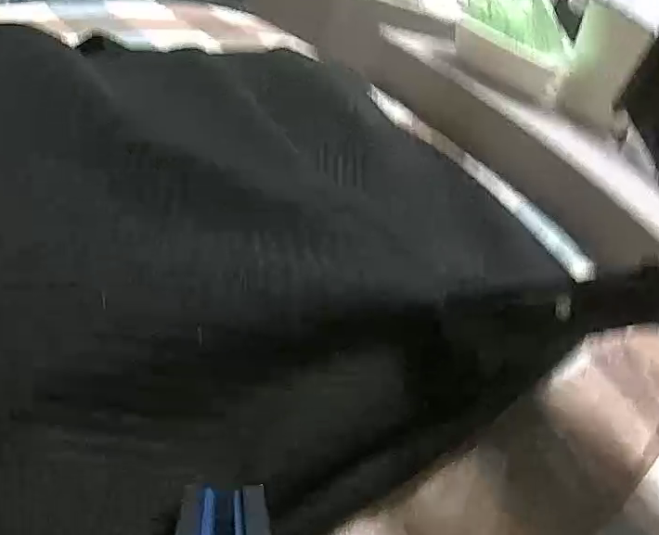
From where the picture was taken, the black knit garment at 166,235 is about 22 centimeters away.
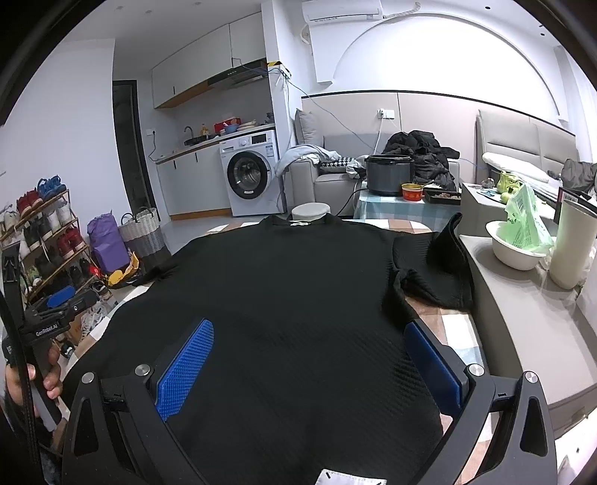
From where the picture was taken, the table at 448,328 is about 27 centimeters away.
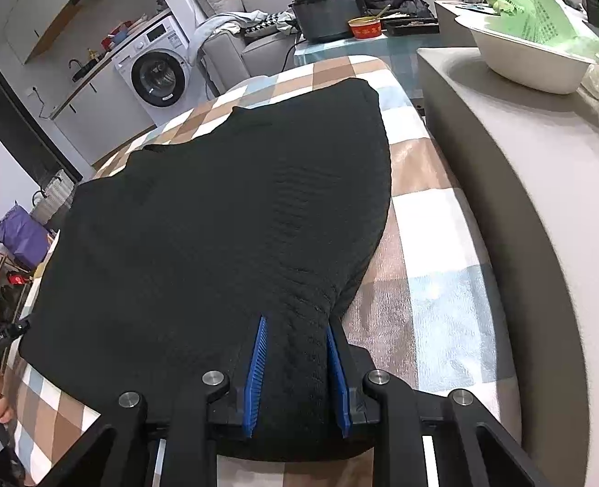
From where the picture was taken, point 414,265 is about 16 centimeters away.
